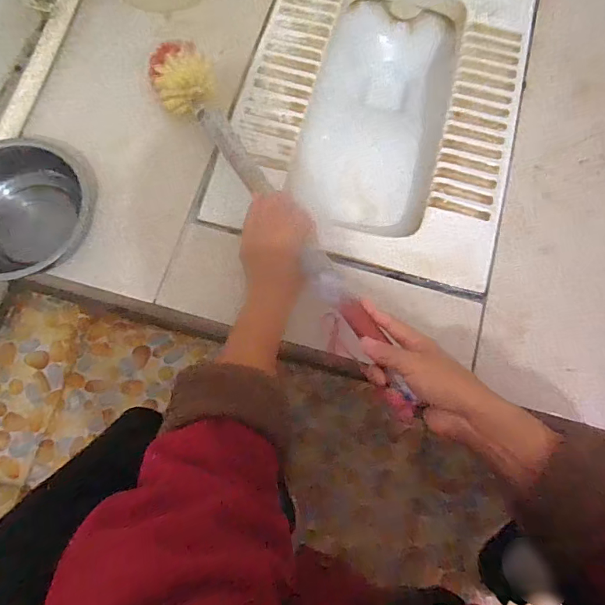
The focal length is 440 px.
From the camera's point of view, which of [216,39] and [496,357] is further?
[216,39]

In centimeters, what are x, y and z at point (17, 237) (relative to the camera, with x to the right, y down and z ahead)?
(-38.5, -9.0, 60.8)

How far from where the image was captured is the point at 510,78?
654mm

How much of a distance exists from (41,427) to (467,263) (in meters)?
0.72

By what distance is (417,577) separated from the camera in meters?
0.69

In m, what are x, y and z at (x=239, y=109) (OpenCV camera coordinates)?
(-0.094, -0.289, 0.649)

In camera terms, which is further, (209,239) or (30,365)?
(30,365)

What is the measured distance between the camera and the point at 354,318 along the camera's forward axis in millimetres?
458

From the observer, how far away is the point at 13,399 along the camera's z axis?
0.76 metres

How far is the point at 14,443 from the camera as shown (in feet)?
2.44

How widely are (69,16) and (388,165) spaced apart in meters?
0.53

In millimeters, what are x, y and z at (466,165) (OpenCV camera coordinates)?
(238, -200, 625)

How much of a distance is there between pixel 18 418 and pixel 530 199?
867 millimetres

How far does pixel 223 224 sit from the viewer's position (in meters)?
0.61

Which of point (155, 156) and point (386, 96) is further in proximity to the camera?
point (386, 96)

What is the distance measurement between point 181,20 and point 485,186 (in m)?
0.54

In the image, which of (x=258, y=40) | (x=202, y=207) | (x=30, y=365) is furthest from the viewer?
(x=30, y=365)

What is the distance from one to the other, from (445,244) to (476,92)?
0.26 metres

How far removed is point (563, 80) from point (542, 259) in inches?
11.29

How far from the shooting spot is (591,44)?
25.80 inches

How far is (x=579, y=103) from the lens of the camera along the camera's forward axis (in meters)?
0.62

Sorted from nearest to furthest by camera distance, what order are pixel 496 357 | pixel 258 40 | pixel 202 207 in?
pixel 496 357 < pixel 202 207 < pixel 258 40

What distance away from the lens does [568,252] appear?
0.59 m
